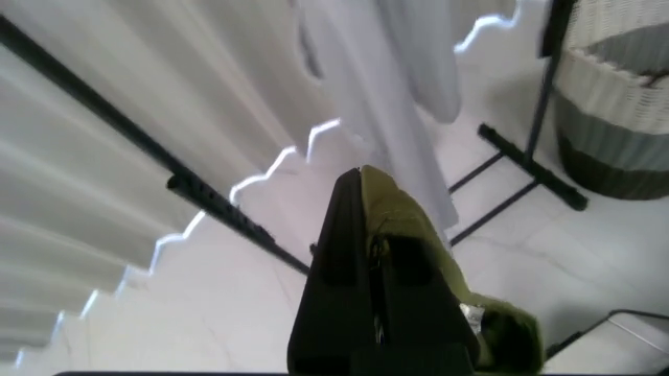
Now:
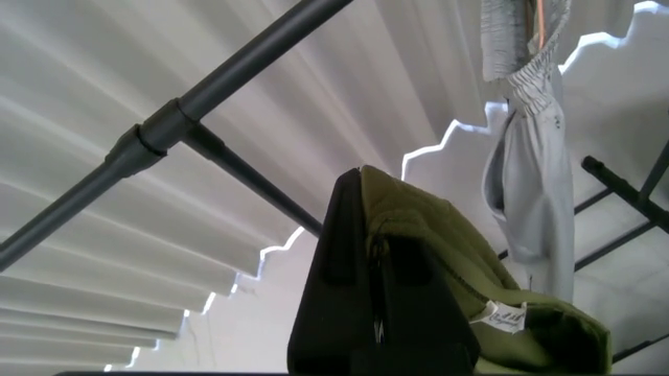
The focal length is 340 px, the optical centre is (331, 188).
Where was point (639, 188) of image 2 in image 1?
[524, 150]
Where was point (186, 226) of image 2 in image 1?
[45, 202]
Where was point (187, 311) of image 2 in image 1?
[61, 314]
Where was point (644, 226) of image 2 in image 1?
[530, 184]
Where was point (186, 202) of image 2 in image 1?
[41, 170]
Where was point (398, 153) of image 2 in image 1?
[304, 127]
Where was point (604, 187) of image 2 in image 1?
[496, 151]
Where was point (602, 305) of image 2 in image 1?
[496, 263]
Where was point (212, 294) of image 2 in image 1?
[94, 292]
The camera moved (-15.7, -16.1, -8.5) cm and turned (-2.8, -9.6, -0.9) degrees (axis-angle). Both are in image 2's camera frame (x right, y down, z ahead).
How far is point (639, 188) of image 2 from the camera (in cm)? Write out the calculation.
Match in image 1: (524, 150)
Lens distortion: small
With the camera's turn undone = (524, 150) rotated by (2.8, 9.6, 0.9) degrees = (611, 131)
Disparity in y = 131 - 188 = -57 px
Pixels from centre = 131 - 188 = -57 px
Depth = (focal length * move down - pixels from centre * move ahead) / disparity = (340 * (-16.1) - (-57) * (-8.5)) / (-57) = (-5474 - 484.5) / (-57) = -5958.5 / (-57) = 104.5 cm
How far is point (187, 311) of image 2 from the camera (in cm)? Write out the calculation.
Match in image 1: (61, 314)
Lens distortion: small
With the camera's turn undone = (61, 314) rotated by (2.8, 9.6, 0.9) degrees = (145, 280)
Disparity in x = 145 - 187 = -42 px
Pixels from centre = 145 - 331 = -186 px
Depth = (focal length * move right - pixels from centre * move ahead) / disparity = (340 * (-15.7) - (-186) * (-8.5)) / (-42) = (-5338 - 1581) / (-42) = -6919 / (-42) = 164.7 cm
